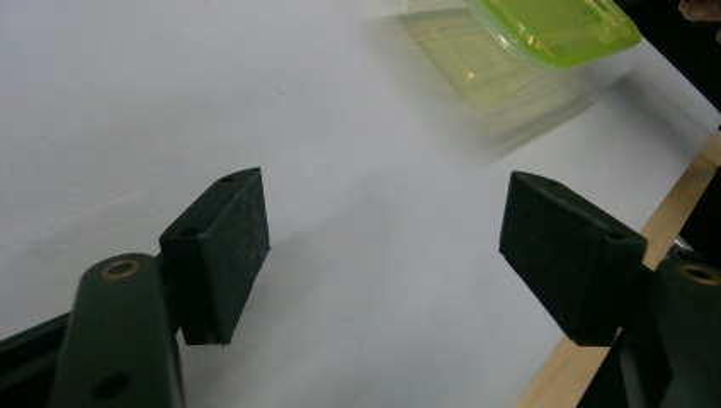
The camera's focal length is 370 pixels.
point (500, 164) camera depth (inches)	8.2
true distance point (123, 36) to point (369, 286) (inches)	5.5
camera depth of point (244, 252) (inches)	3.5
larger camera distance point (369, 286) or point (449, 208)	point (449, 208)
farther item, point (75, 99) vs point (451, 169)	point (451, 169)
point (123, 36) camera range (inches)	5.8
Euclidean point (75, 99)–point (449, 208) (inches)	6.1
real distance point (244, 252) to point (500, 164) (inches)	6.5
